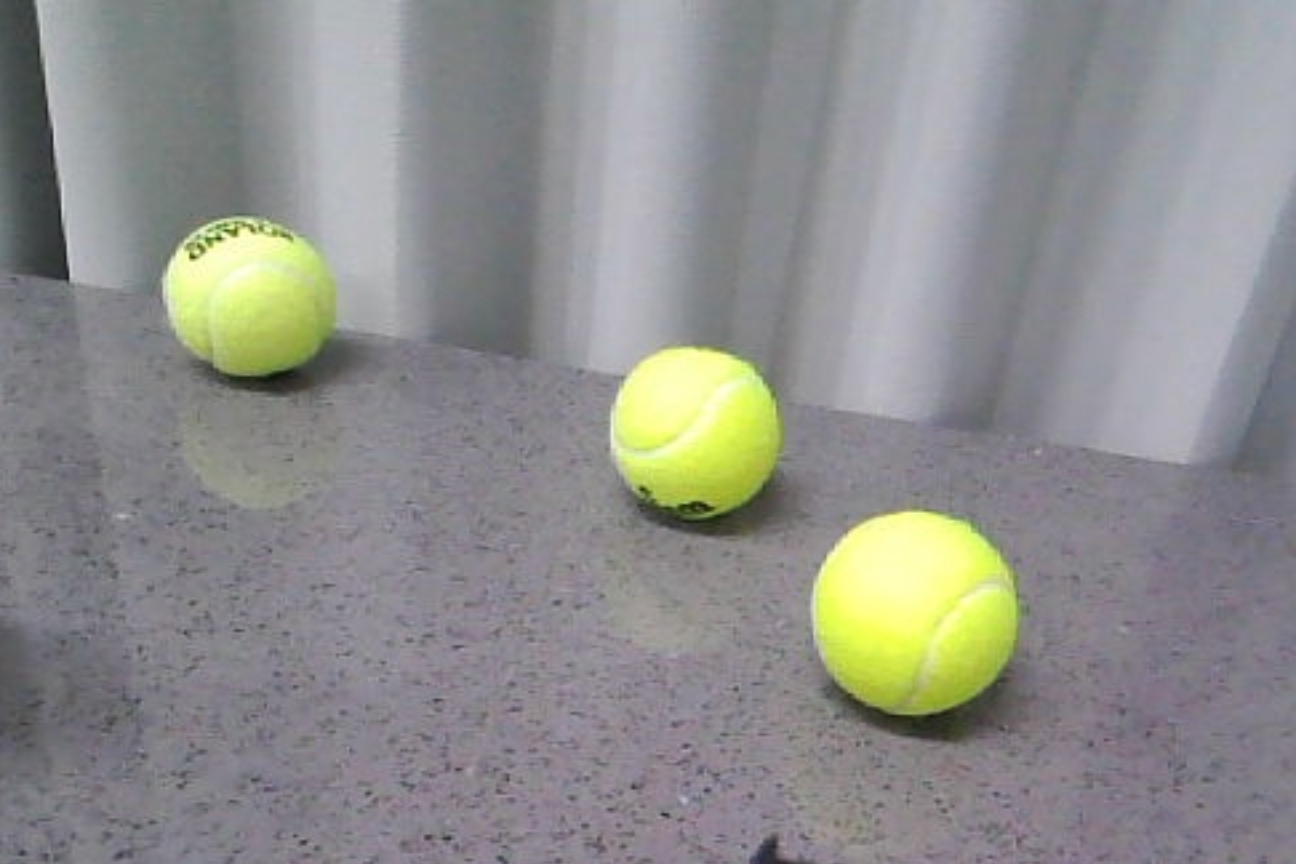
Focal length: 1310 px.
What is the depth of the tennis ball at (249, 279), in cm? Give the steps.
True size ≈ 6.5 cm
Edge pixels: (249, 217), (249, 374)
Size in pixels = 374 - 217 = 157 px
Distance = focal length × true size / size in pixels = 1310 × 6.5 / 157 = 54.2 cm
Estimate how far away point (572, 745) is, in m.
0.399
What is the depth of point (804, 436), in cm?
61.6
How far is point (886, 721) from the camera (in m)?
0.432
